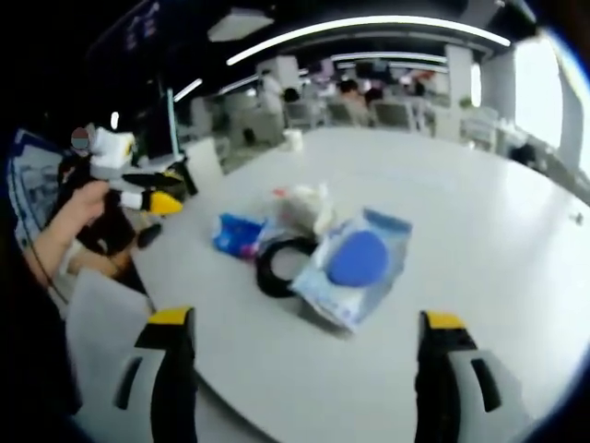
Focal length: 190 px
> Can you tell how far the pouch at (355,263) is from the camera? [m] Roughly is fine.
0.26
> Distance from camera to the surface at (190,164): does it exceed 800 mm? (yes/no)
yes
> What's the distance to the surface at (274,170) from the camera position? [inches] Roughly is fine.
25
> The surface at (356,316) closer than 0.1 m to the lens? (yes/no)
no
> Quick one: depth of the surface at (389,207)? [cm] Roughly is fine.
39
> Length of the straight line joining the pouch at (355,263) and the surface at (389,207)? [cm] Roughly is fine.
19
